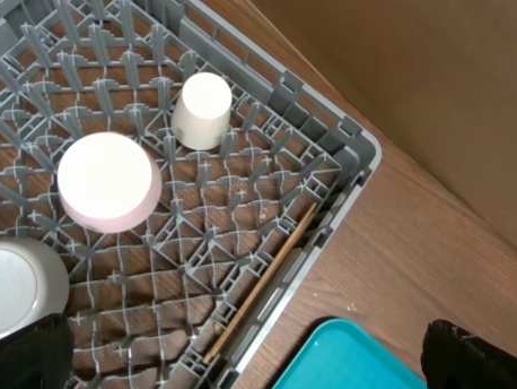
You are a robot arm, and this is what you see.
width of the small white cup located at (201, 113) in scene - 0.061 metres
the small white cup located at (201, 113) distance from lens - 0.417 metres
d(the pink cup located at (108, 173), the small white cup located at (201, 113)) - 0.122 metres
